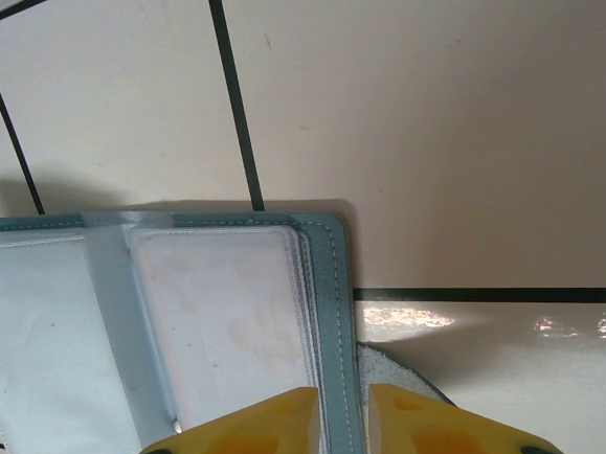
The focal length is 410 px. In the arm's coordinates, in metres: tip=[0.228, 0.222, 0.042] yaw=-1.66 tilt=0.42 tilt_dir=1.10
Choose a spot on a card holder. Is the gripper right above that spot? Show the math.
Card holder: at (327, 314)
Going straight down, the gripper lands at: (385, 340)
Error right in the image ≈ -0.017 m
Error up in the image ≈ 0.007 m
Image right, in the arm's axes = (cos(yaw), sin(yaw)) = (cos(-1.66), sin(-1.66)) = (-0.089, -0.996)
Image up, in the arm's axes = (-sin(yaw), cos(yaw)) = (0.996, -0.089)
Move = error right · image right + error up · image up = -0.017 · (-0.089, -0.996) + 0.007 · (0.996, -0.089) = (0.008, 0.016) m
New position = tip + move = (0.228, 0.222) + (0.008, 0.016) = (0.236, 0.238) m
Length of the move = √(0.008² + 0.016²) = 0.018 m
Lined up (within 0.02 m)? 0.018 < 0.02, so yes
